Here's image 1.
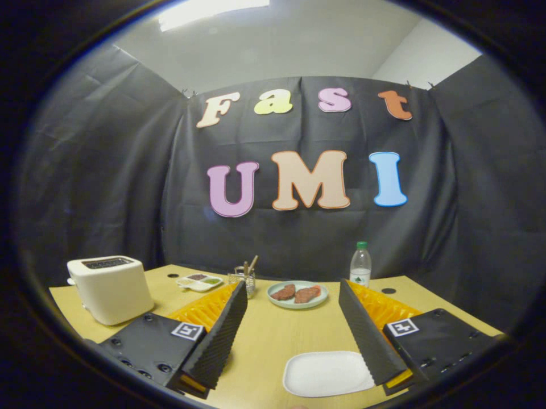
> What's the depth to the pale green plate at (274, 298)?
52.5 centimetres
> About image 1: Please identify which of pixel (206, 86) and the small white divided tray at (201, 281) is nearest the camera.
the small white divided tray at (201, 281)
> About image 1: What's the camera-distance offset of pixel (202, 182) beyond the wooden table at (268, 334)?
70.6 centimetres
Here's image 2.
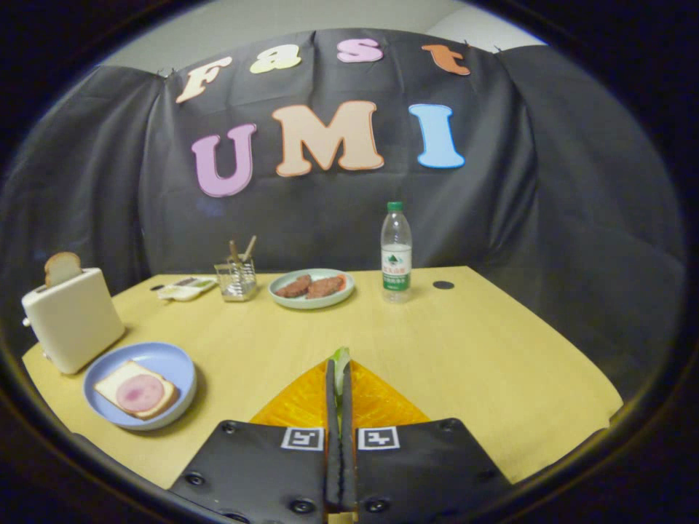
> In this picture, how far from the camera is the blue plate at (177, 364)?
25.5 centimetres
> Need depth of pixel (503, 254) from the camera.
78.3 centimetres
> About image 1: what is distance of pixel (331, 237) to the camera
83.2 centimetres
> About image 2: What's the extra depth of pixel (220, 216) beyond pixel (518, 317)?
45.2 centimetres
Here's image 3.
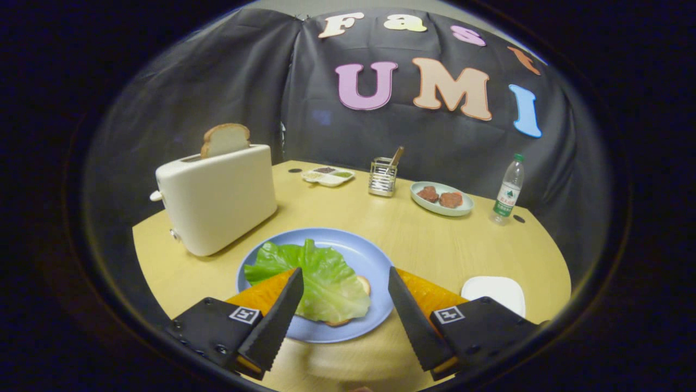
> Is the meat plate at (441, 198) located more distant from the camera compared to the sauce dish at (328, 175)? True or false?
false
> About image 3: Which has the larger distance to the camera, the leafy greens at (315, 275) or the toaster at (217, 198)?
the toaster
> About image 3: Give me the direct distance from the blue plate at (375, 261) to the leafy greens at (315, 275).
10.1 centimetres
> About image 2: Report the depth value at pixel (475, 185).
72.0 centimetres
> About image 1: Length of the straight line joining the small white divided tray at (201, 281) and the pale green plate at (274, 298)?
32.2 centimetres
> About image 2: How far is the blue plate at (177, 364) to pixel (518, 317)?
61.8 centimetres
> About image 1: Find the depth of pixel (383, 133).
82.2 centimetres
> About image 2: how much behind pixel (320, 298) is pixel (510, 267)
27.3 centimetres
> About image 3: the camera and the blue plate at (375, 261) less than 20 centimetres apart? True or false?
false
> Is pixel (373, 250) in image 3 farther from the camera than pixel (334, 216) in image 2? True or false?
false
